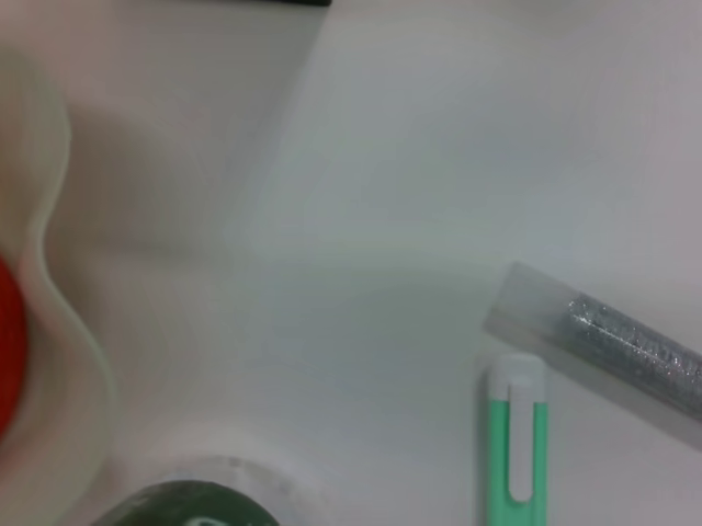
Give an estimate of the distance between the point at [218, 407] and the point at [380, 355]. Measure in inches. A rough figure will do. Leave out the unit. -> 2
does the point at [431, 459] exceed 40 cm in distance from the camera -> Nope.
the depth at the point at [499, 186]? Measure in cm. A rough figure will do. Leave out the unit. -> 19
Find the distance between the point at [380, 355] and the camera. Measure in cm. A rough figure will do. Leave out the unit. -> 19
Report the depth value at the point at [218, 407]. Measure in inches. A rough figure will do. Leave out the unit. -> 8
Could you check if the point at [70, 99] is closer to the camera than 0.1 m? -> Nope.
